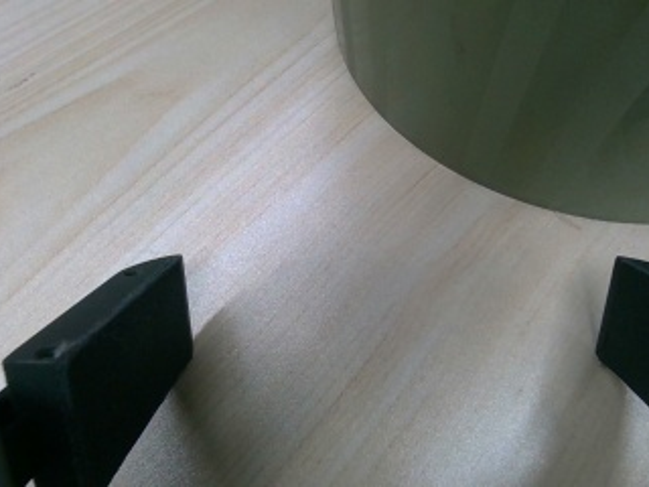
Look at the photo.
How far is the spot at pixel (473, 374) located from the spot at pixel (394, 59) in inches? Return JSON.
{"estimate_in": 2.9}

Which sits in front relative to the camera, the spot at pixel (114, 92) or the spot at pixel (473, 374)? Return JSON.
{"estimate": "spot at pixel (473, 374)"}

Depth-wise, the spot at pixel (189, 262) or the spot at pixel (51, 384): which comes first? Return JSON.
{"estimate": "spot at pixel (51, 384)"}

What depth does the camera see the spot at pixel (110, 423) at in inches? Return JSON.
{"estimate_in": 2.5}

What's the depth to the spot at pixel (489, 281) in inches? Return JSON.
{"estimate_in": 4.0}

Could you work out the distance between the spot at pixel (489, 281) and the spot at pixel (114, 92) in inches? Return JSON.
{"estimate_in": 4.8}

